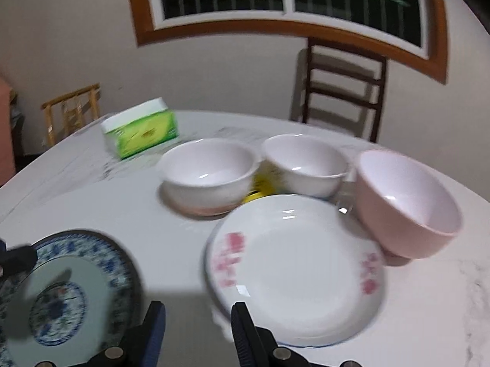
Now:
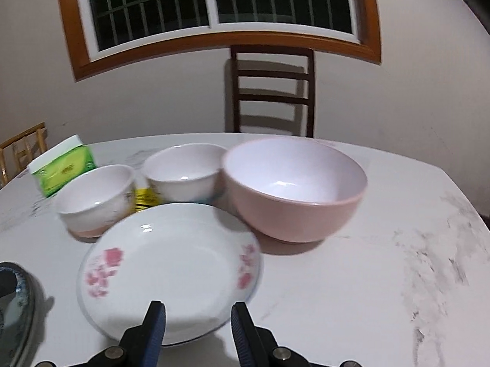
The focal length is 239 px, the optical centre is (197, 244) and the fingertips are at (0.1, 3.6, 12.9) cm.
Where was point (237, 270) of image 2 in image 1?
[359, 275]
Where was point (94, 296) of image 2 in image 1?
[225, 286]
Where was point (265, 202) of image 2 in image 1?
[396, 218]
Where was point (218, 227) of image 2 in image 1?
[340, 229]
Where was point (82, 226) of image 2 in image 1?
[198, 202]
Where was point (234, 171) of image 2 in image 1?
[372, 180]
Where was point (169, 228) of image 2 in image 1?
[298, 221]
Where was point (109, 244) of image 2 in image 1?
[232, 228]
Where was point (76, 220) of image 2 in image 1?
[191, 194]
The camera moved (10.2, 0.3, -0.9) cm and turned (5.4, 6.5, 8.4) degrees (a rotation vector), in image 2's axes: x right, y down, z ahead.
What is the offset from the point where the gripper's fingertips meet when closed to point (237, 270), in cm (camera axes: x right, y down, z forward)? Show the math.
Same point in image 1: (359, 275)
Lens distortion: too large to triangulate
Estimated depth ≈ 21.6 cm
Right of the camera = (x − centre x) × depth ÷ focal length = (237 − 197) × 21.6 ÷ 239 = 3.6 cm
Down from the camera = (y − centre y) × depth ÷ focal length = (270 − 244) × 21.6 ÷ 239 = 2.3 cm
Offset = (right, down, depth) − fingertips = (3.6, 2.3, 21.6) − (0.1, 3.6, 12.9) = (3.5, -1.3, 8.7) cm
If I closed now, would that point be between the fingertips? no
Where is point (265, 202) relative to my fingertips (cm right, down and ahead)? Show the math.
Same point in image 1: (396, 218)
Lens distortion: too large to triangulate
Estimated depth ≈ 17.7 cm
Right of the camera ≈ 5.3 cm
Down from the camera ≈ -3.2 cm
Offset = (right, down, depth) − fingertips = (5.3, -3.2, 17.7) − (0.1, 3.6, 12.9) = (5.2, -6.8, 4.8) cm
If I closed now, would that point be between the fingertips? no
